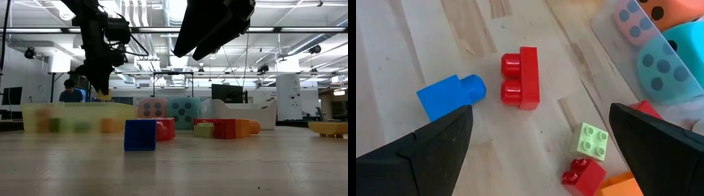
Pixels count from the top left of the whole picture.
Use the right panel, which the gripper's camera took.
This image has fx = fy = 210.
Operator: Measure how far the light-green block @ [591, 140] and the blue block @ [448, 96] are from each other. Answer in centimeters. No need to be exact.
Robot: approx. 15 cm
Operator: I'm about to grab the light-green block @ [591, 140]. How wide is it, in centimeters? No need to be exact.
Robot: approx. 4 cm
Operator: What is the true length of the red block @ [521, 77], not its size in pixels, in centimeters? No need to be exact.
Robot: approx. 7 cm
